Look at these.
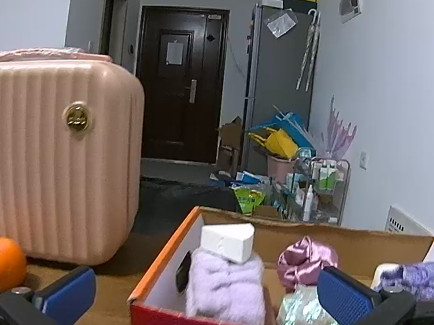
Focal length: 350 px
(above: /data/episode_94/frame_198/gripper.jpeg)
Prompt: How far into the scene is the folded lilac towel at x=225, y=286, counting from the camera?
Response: around 9.6 inches

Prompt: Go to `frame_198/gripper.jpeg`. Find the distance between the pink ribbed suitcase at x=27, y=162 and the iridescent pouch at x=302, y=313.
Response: around 12.0 inches

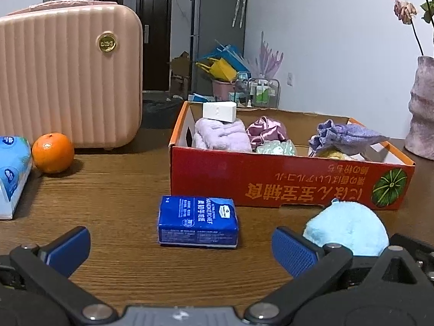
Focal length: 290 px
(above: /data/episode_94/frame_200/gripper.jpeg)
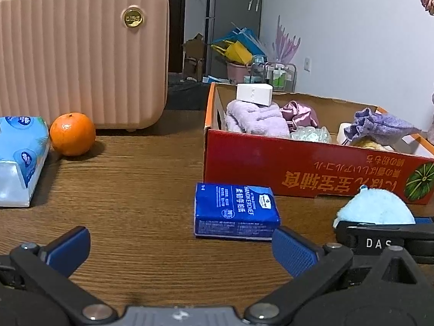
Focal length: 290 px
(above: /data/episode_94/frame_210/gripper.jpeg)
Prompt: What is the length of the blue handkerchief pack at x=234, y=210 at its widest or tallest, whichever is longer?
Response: around 2.8 inches

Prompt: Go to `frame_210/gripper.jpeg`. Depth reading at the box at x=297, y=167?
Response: around 10.9 inches

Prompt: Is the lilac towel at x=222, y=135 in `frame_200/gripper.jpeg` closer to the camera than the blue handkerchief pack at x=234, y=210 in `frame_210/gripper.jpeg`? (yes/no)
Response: no

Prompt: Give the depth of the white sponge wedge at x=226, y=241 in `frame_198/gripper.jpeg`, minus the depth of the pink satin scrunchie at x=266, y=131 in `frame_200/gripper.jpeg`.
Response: -5.8 inches

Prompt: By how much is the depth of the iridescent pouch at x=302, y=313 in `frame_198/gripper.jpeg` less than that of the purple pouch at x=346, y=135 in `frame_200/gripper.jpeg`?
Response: 2.3 inches

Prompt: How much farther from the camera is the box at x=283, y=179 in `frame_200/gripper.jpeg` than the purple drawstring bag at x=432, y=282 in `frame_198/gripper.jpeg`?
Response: 2.9 inches

